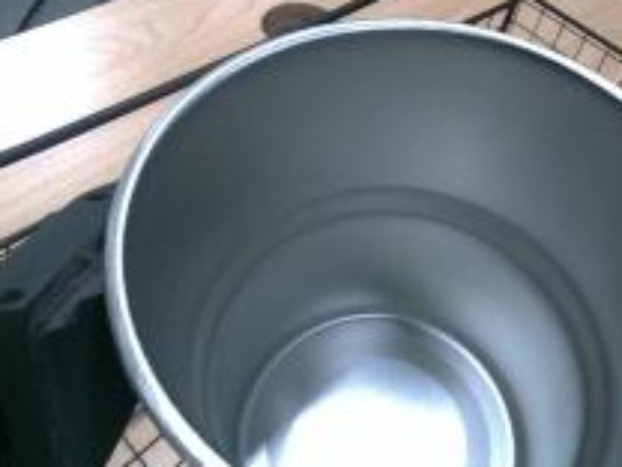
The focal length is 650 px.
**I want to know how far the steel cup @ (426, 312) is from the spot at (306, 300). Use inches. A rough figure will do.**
Straight line: 1 inch.

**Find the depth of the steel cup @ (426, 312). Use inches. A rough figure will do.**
I'd say 5 inches.

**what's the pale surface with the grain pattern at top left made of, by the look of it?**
light wood, or a wood-look finish

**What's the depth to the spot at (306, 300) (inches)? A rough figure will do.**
5 inches, roughly.

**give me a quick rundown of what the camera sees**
The camera is looking down into a large, shiny metal container that looks empty. Black wire mesh shows around it, with a light wood surface behind. Something dark green is at the left edge.

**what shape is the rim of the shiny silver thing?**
round

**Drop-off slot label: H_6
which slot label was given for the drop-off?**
The drop-off slot label is H_6.

